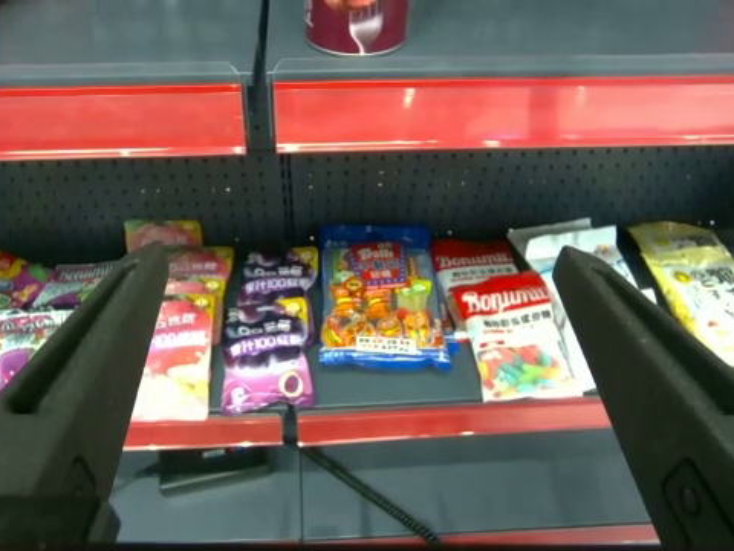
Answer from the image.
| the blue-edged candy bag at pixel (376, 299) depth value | 66 centimeters. |
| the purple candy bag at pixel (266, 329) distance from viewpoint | 64 centimeters. |
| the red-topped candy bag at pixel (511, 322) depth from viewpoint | 65 centimeters. |
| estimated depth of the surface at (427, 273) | 70 centimeters. |
